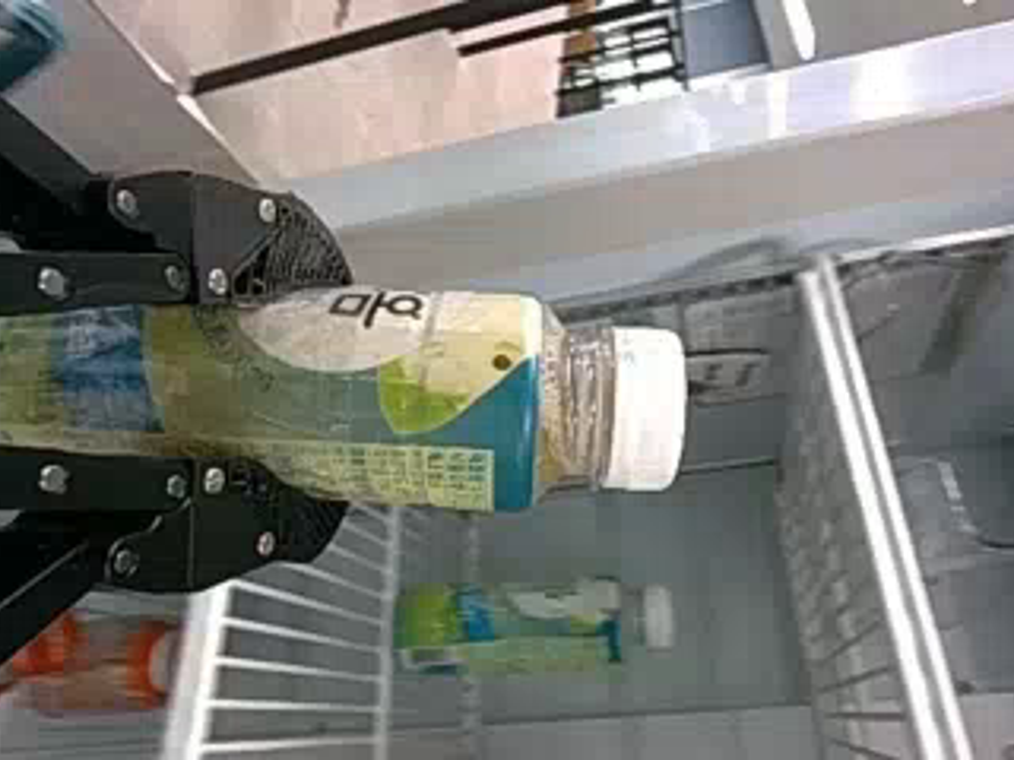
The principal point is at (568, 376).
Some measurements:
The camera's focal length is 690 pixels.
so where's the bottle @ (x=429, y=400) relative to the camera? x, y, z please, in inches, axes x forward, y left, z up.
(5.8, 1.2, -0.2)
